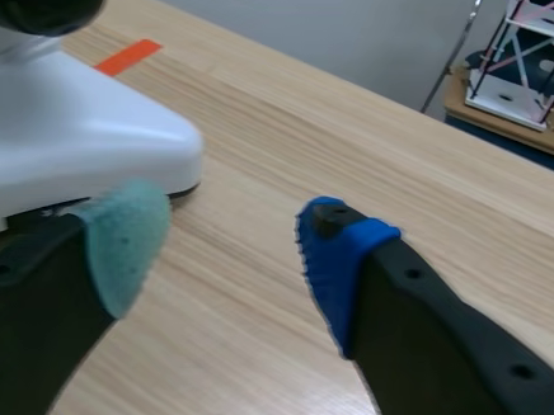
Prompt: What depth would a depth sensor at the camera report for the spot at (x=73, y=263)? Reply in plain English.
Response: Somewhere near 8.4 cm.

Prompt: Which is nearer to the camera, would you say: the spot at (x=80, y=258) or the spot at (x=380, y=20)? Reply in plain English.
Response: The spot at (x=80, y=258) is the nearer one.

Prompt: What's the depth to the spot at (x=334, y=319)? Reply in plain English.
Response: Close to 9.4 cm.

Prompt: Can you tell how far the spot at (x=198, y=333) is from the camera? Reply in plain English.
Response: Its depth is about 24.2 cm.

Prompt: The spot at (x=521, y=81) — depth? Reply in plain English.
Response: 103.9 cm from the camera.

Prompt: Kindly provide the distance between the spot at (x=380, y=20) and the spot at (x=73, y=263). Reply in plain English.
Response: Straight line: 128.9 cm.

